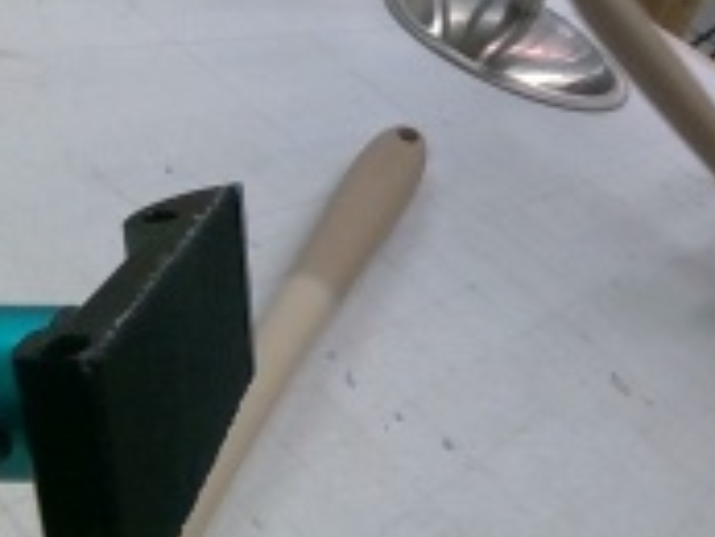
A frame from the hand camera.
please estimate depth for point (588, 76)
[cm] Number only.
48.2
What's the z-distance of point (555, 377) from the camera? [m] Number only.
0.271
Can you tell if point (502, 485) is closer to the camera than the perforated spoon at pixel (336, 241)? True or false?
True
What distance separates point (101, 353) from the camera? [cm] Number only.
7.1
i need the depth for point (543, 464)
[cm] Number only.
24.0
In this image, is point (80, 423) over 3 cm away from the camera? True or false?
True
